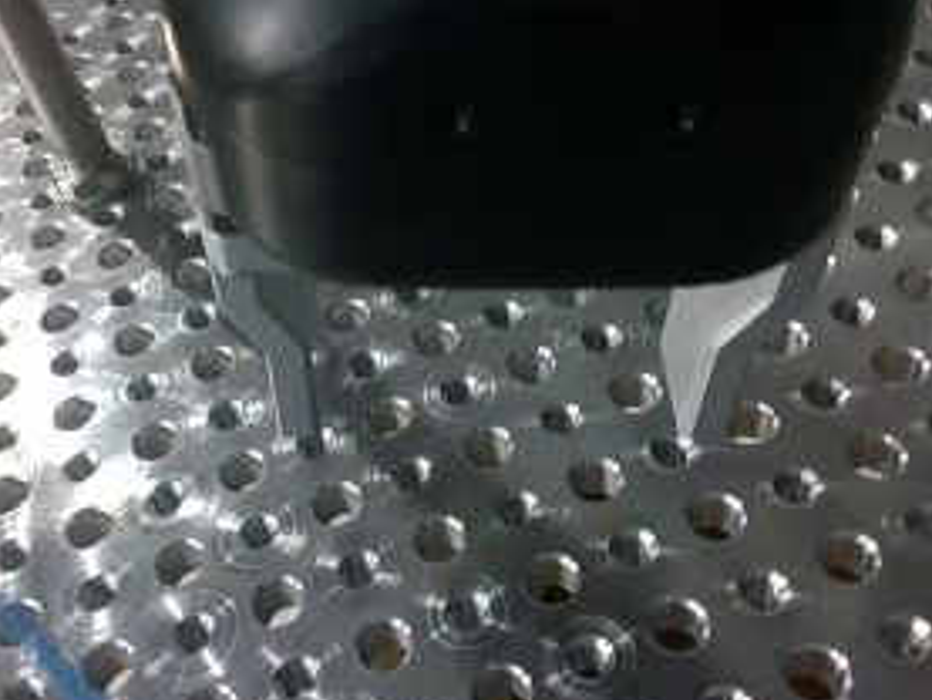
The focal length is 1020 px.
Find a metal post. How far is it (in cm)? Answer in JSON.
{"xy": [15, 28], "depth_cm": 21.2}
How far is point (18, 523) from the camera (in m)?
0.19
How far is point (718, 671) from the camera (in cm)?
14.9
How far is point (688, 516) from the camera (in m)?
0.17
